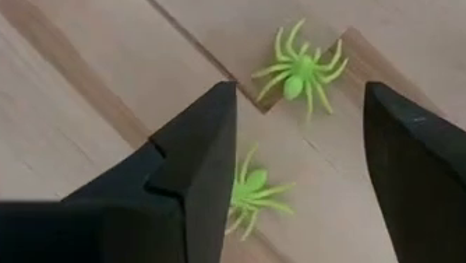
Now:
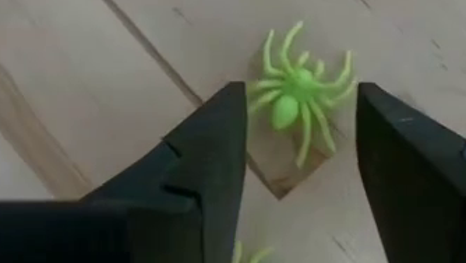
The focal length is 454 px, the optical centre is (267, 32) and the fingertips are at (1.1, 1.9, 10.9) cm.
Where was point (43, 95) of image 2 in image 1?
[95, 53]
